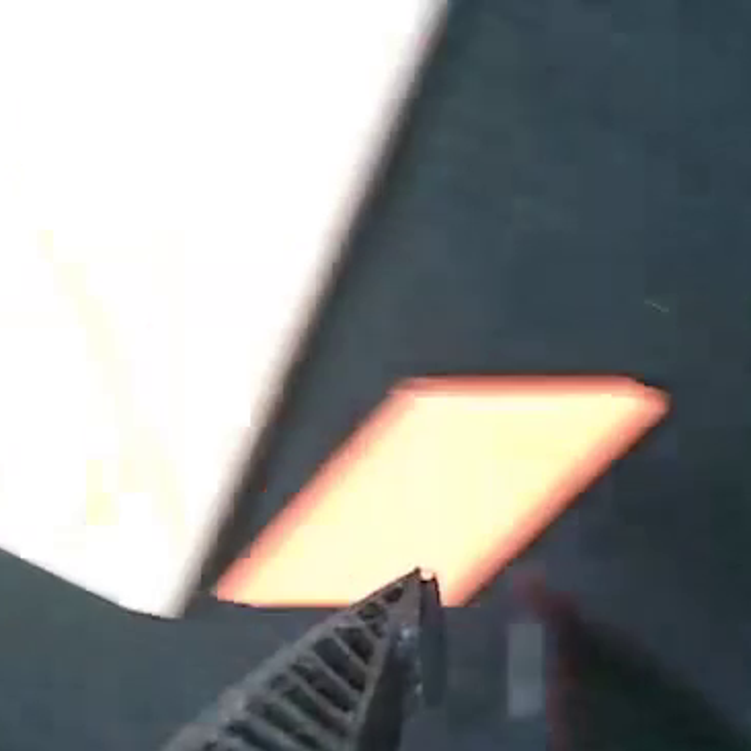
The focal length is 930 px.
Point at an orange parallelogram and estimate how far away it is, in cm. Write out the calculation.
Pixel: (440, 481)
Endpoints: (367, 418), (506, 564)
Size in the image = sqrt((506 - 367)^2 + (564 - 418)^2) = 202 px
Physical size ≈ 3.4 cm
Distance from the camera = focal length * physical size / size in the image = 930 * 3.4 / 202 = 15.7 cm
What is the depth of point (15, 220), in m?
0.136
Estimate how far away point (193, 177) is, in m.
0.135
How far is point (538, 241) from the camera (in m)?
0.139
